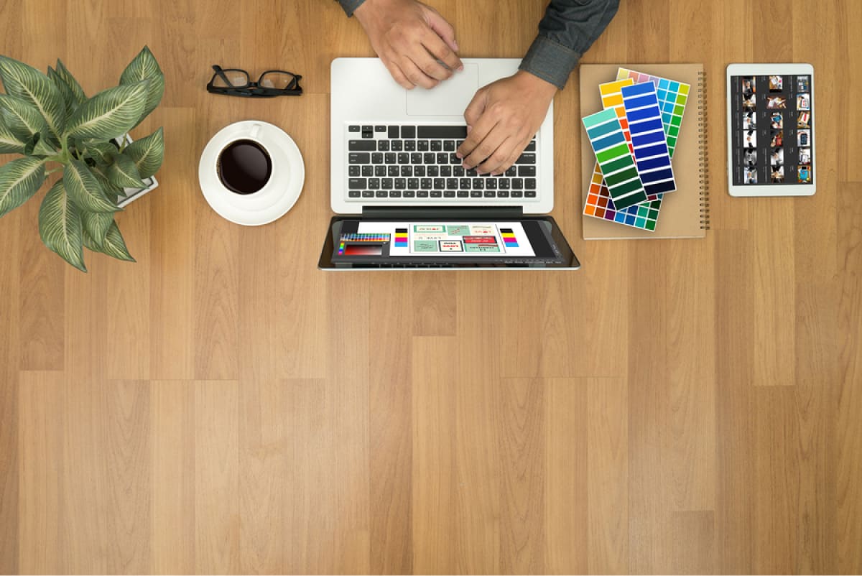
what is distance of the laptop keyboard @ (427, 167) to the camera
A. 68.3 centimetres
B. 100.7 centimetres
B

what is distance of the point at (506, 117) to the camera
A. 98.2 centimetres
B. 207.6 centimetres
A

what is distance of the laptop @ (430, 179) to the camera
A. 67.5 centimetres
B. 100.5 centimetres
B

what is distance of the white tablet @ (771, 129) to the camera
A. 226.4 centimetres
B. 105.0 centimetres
B

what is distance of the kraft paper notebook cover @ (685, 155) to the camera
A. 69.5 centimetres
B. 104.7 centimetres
B

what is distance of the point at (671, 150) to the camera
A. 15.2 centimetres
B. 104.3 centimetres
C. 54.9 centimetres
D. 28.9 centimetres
B

